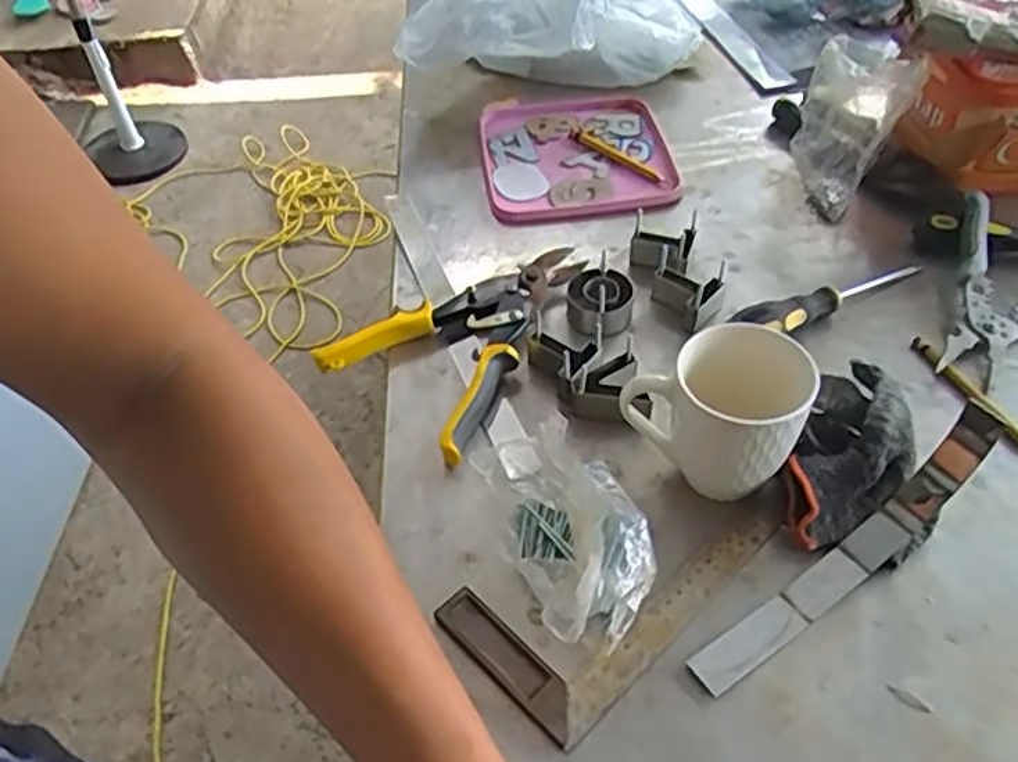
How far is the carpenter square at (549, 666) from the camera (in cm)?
52.5
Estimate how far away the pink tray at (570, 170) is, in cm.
83.4
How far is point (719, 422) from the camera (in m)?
0.499
